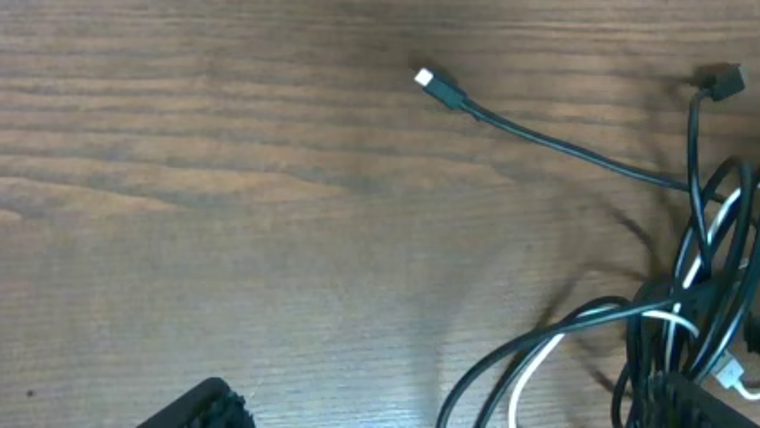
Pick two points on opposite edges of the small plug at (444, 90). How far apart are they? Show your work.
Real span ~ 3.0 cm
Edges: (418, 72), (464, 103)
Span in the image = sqrt((464 - 418)**2 + (103 - 72)**2) = 55 px
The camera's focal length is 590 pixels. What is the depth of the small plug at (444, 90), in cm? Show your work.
Distance from the camera = focal length * real span / span in the image = 590 * 3.0 / 55 = 32.2 cm
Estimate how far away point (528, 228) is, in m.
0.318
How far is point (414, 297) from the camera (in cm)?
30.5
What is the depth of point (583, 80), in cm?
33.4
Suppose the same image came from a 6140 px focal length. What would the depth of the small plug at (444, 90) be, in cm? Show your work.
Distance from the camera = focal length * real span / span in the image = 6140 * 3.0 / 55 = 334.9 cm
